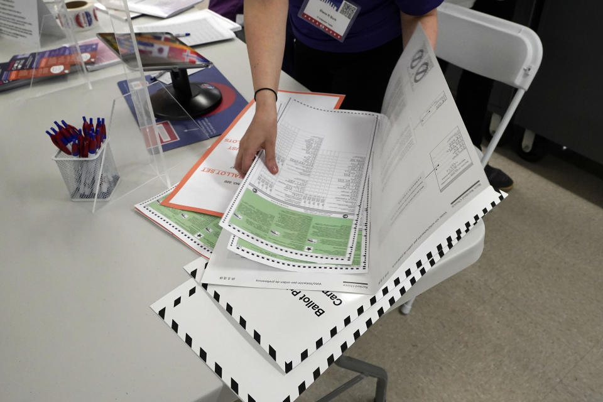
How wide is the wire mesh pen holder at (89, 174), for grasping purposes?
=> I'd estimate 9.5cm.
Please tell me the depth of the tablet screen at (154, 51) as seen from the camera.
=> The camera is 114.3cm from the tablet screen at (154, 51).
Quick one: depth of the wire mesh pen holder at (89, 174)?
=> 95.8cm, roughly.
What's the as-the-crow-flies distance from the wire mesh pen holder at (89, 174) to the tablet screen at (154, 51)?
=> That's roughly 30.9cm.
